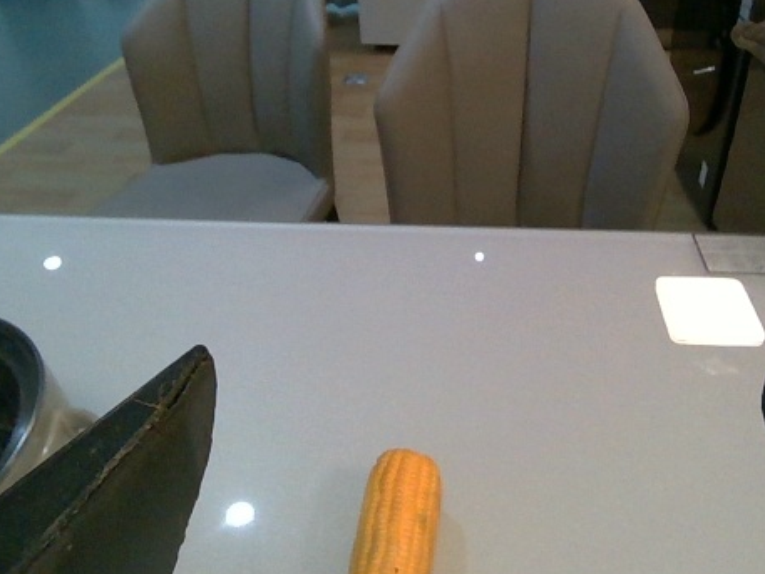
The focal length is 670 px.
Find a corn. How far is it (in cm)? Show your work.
Location: (402, 501)
Opposite edges: (357, 531), (433, 542)
Apparent span = √((433 - 357)² + (542 - 531)²) = 77 px
Physical span ≈ 4.7 cm
Depth = focal length × physical span / apparent span = 670 × 4.7 / 77 = 40.9 cm
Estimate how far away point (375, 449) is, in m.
0.519
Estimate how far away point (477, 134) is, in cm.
105.7
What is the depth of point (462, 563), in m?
0.435
